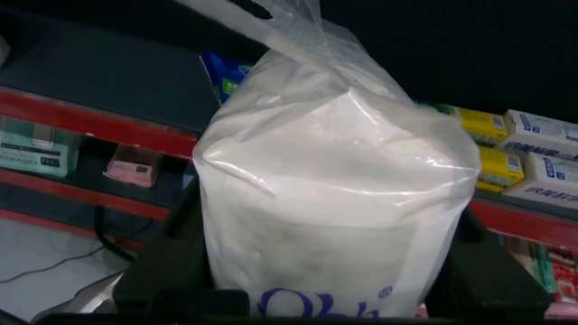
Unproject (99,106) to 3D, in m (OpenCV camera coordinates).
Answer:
(-0.251, -0.076, 0.407)

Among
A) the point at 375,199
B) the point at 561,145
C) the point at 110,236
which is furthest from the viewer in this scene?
the point at 110,236

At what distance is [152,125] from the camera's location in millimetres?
402

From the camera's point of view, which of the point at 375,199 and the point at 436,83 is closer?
the point at 375,199

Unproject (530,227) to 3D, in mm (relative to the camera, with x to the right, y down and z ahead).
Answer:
(329, 87, 393)

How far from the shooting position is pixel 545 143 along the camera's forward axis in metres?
0.385

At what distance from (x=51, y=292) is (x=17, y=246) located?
0.814ft

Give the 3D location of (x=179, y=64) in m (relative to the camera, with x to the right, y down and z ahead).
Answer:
(-0.159, -0.148, 0.451)

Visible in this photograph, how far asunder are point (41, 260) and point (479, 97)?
61.72 inches

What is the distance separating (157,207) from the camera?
77.6 centimetres

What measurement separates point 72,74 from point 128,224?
2.874ft

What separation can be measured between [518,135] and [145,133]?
493 mm

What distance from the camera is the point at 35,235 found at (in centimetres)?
123.8

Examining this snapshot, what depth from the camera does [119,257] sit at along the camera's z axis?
1205 millimetres

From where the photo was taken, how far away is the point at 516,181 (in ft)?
1.193

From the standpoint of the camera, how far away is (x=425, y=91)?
0.480 metres

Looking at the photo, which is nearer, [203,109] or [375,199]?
[375,199]

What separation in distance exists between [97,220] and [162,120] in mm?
977

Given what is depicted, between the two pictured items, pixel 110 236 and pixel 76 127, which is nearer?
pixel 76 127

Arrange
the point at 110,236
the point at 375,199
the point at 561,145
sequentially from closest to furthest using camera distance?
the point at 375,199 < the point at 561,145 < the point at 110,236

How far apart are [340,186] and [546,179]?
409mm

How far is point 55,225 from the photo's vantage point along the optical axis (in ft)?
3.985

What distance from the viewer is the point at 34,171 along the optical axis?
77.8 centimetres
